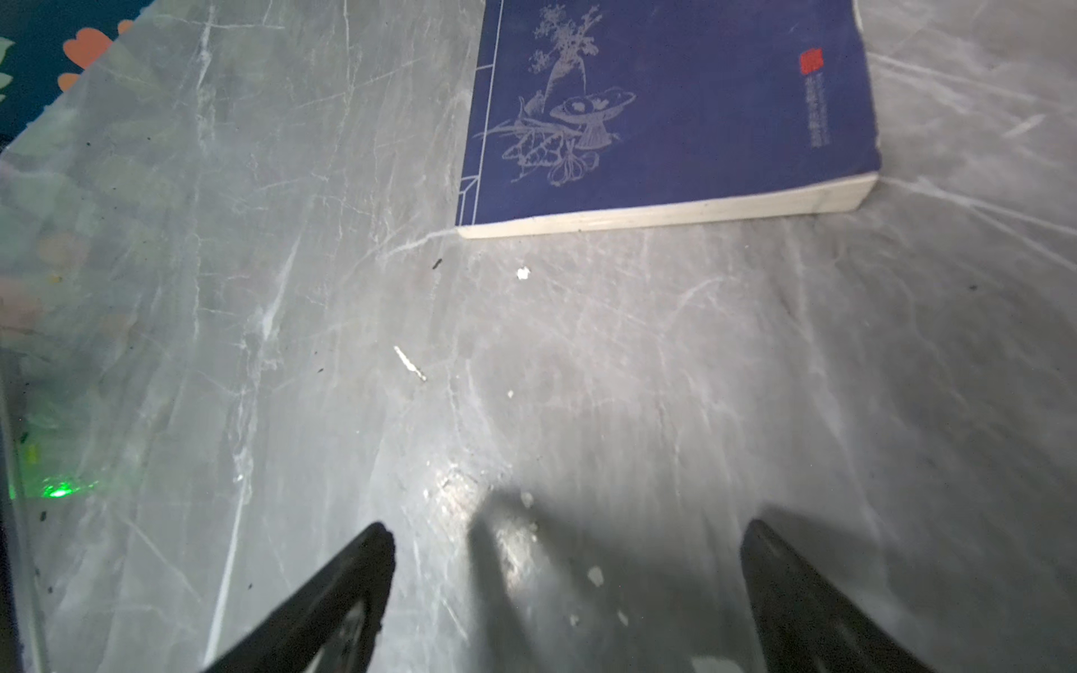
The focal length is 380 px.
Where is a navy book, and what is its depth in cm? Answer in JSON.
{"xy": [652, 113], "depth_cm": 12.8}
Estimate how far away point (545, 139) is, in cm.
13.8
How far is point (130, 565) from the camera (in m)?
0.144
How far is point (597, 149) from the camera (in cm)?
13.1
